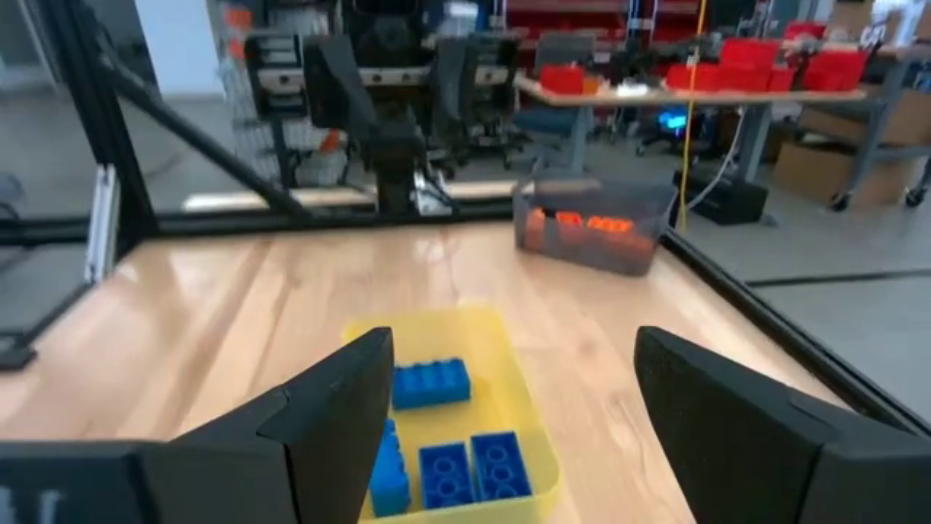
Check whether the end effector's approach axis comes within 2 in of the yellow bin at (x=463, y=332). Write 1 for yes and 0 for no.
0

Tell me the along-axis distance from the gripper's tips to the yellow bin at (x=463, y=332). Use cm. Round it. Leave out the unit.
25

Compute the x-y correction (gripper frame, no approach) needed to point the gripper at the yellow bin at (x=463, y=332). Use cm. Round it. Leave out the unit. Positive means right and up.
-1, -14

